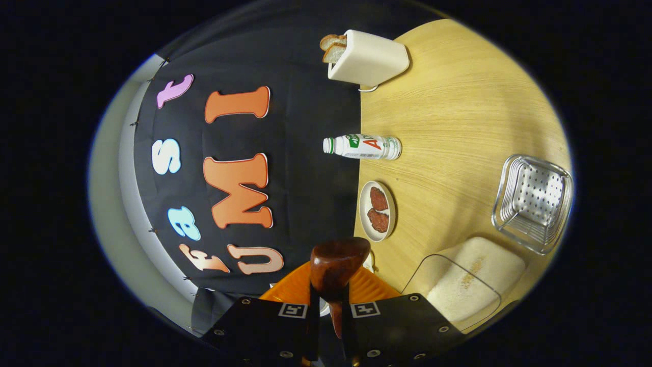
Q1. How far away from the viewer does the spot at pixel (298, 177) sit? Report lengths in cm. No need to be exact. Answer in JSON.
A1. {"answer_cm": 69}

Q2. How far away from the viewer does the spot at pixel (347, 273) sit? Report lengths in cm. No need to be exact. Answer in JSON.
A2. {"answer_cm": 8}

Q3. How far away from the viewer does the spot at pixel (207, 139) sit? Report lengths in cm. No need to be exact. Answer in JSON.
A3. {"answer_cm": 53}

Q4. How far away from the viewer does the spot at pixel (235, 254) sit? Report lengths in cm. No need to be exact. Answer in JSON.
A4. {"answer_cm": 76}

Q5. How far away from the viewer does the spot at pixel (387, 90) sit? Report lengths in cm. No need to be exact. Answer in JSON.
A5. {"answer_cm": 38}

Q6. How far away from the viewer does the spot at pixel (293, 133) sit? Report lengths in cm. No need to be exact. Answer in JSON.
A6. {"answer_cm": 62}

